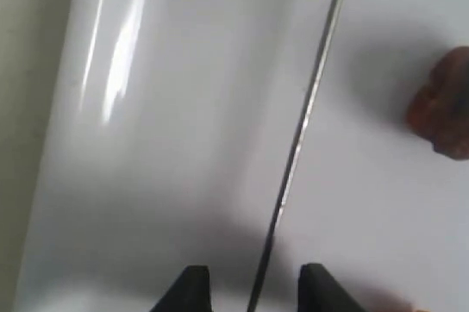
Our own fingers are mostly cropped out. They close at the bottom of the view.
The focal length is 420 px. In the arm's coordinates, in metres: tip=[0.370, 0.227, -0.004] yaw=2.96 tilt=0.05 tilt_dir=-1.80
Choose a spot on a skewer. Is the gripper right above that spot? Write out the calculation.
Skewer: pixel (299, 140)
Where the gripper would land: (255, 278)
Offset right in the image ≈ 0.011 m
Offset up in the image ≈ 0.043 m
Image right, in the arm's axes = (cos(yaw), sin(yaw)) = (cos(2.96), sin(2.96)) = (-0.984, 0.181)
Image up, in the arm's axes = (-sin(yaw), cos(yaw)) = (-0.181, -0.984)
Move = offset right × image right + offset up × image up = 0.011 × (-0.984, 0.181) + 0.043 × (-0.181, -0.984) = (-0.019, -0.040) m
Goal = tip + move = (0.370, 0.227) + (-0.019, -0.040) = (0.351, 0.187) m
Distance to move = √((-0.019)² + (-0.040)²) = 0.044 m
Lined up (within 0.02 m)? 0.044 ≥ 0.02, so no
